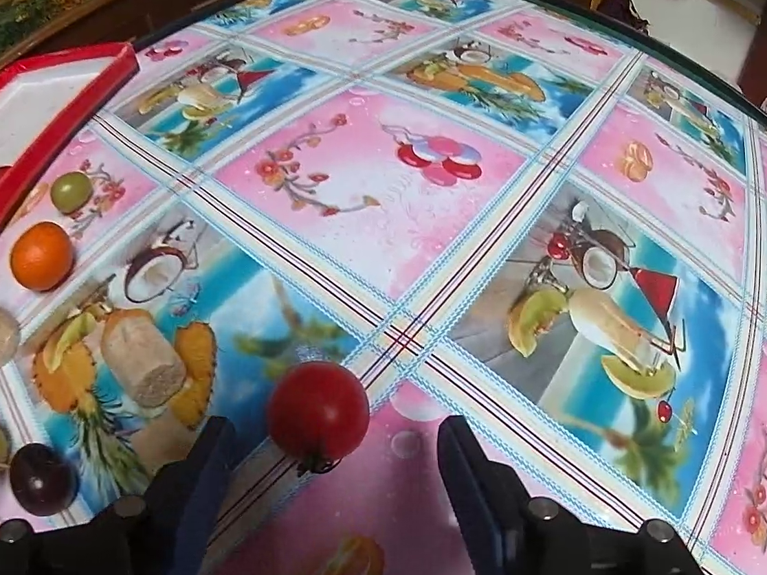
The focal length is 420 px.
(1) Which side of the dark red fruit at (42, 482) would I tap, left or right as seen in the image, to move it farther from the red tomato-like fruit at (317, 411)?
Solution: right
(2) Pushing the red tomato-like fruit at (317, 411) away from the dark red fruit at (42, 482): left or right, camera view?
Solution: right
